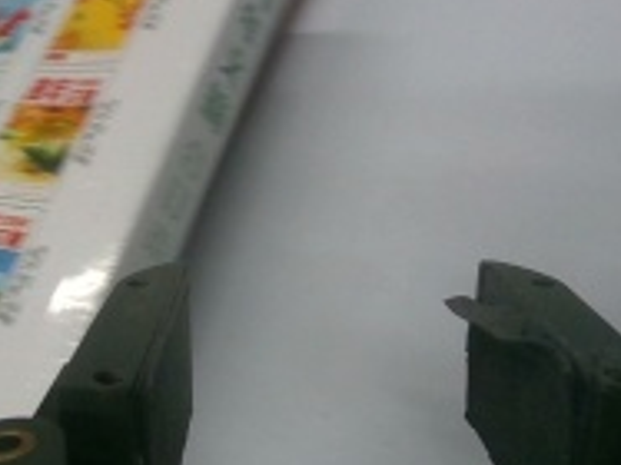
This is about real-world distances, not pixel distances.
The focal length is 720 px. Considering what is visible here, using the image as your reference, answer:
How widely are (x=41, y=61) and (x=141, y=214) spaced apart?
2.44 inches

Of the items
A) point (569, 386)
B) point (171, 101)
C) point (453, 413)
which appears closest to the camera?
point (569, 386)

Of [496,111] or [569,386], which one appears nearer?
[569,386]

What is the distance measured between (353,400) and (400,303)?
0.070 feet

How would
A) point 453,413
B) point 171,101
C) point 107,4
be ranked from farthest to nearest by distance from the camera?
point 107,4
point 171,101
point 453,413

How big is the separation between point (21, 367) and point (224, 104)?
7.3cm

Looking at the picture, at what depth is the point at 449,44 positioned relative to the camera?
0.175 metres

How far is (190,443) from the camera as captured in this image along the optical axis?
144 millimetres

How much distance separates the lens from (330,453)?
0.133 meters

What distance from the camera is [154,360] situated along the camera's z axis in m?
0.073

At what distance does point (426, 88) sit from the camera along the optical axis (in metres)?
0.171

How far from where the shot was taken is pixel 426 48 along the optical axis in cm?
17.8

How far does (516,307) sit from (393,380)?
0.055 meters

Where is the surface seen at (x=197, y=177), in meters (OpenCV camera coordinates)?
(-0.025, -0.012, 0.156)

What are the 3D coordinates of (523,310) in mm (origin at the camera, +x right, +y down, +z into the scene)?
(24, 9, 84)

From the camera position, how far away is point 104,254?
0.435 ft

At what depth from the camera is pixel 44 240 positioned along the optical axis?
0.479ft

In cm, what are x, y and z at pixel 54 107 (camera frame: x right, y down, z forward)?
(-5.9, -2.9, 16.6)

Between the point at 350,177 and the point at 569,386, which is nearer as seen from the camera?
the point at 569,386

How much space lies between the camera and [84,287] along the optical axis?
0.417 ft

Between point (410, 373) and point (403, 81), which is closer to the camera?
point (410, 373)

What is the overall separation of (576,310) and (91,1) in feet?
0.481

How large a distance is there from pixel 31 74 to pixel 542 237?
0.407 feet
